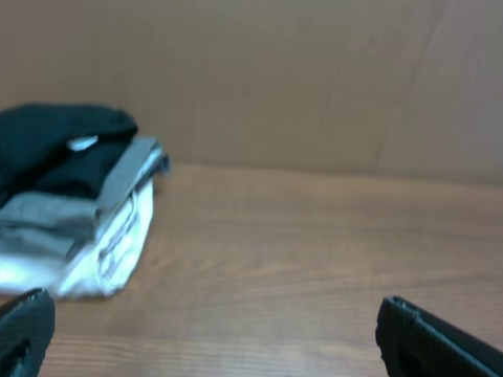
lateral gap from the gripper to the cream garment at (92,275) = 5.7 inches to the left
the black cloth at (3,155) distance (gripper tips) = 14.0 inches
remaining stroke from fingertips to the cream garment at (92,275) = 9.2 inches
